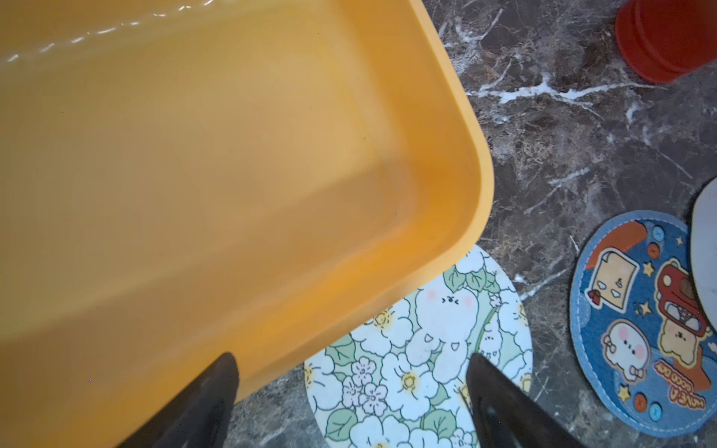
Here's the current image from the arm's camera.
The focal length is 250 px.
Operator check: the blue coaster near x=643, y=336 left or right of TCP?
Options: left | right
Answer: right
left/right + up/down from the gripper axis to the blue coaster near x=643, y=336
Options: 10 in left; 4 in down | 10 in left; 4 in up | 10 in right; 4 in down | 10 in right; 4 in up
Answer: 10 in right; 4 in down
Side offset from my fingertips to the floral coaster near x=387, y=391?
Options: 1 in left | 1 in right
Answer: 1 in right
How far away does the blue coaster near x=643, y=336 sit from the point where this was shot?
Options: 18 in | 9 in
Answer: 9 in
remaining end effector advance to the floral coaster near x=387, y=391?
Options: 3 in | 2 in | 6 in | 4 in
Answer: 2 in
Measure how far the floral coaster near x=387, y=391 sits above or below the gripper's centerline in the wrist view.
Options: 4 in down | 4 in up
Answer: 4 in down
